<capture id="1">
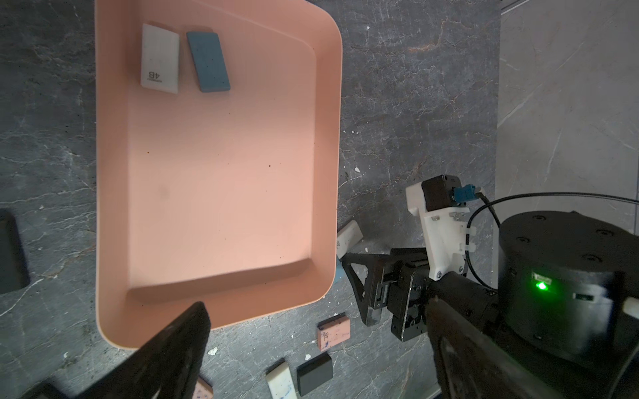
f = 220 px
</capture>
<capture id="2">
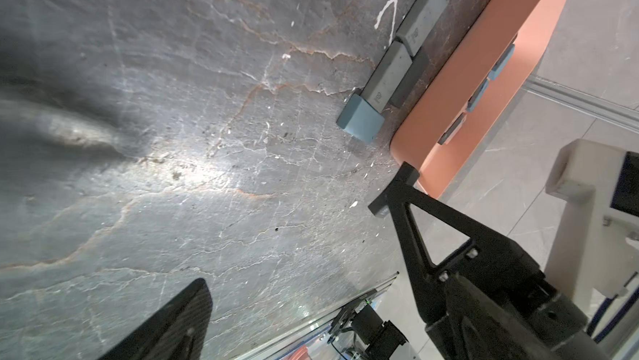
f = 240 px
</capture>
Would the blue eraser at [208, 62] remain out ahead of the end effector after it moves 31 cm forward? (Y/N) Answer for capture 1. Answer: N
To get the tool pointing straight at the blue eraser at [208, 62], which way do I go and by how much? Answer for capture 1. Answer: Left by 9.5 cm / up by 9.4 cm
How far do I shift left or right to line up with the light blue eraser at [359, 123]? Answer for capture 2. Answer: Right by 2.3 cm
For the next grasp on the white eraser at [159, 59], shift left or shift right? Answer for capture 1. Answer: Left
